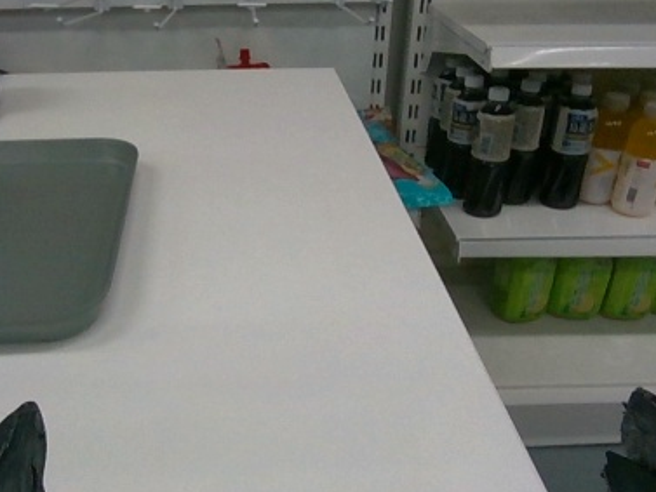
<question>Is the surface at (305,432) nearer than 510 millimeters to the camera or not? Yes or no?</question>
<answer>Yes</answer>
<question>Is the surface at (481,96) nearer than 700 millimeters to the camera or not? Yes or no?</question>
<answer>No</answer>
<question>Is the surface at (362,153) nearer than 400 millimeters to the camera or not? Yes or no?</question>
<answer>No</answer>
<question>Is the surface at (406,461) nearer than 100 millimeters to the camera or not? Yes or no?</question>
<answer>No</answer>
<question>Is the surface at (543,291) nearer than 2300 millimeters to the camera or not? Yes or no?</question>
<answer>Yes</answer>
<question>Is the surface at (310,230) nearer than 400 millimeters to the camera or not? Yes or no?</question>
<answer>No</answer>
